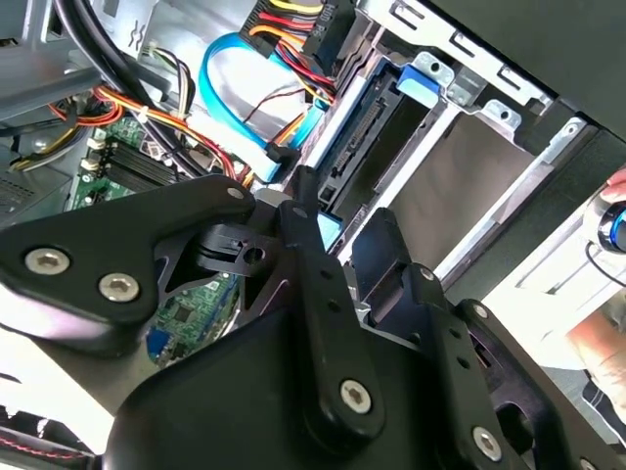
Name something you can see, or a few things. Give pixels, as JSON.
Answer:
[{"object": "flat blue cable", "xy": [207, 85]}]

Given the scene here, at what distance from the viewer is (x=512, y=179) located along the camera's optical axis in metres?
0.174

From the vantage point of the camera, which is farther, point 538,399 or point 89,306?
point 538,399

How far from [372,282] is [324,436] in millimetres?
75

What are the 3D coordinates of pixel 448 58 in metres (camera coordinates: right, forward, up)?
(0.053, 0.150, 0.068)

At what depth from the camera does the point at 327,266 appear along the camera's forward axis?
0.094 m

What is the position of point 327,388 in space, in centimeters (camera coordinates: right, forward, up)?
(0.2, 6.3, -2.5)

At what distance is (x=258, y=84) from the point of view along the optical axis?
305 mm

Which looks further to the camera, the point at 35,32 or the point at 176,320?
the point at 176,320

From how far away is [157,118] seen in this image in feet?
0.724

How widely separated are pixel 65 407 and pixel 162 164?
11.00 inches

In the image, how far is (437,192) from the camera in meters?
0.274

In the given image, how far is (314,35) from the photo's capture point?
0.123 meters

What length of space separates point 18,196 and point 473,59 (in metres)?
0.330

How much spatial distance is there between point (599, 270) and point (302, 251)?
0.401 meters

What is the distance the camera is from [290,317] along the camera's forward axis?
83 millimetres

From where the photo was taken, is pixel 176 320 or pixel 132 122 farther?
pixel 176 320

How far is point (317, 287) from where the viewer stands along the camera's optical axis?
85 millimetres
